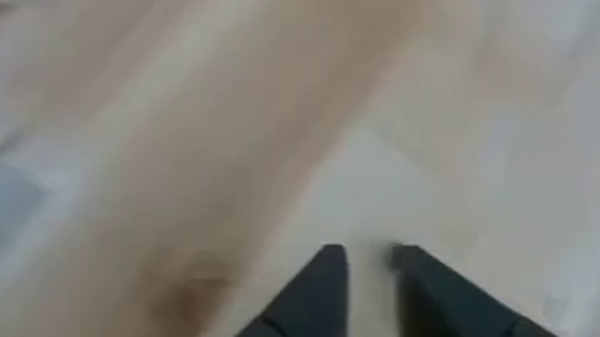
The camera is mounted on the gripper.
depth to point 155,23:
132mm
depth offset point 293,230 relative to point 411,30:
-20mm
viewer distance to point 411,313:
92mm
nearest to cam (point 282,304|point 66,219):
point 282,304
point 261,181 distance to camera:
132mm
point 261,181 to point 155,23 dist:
44mm
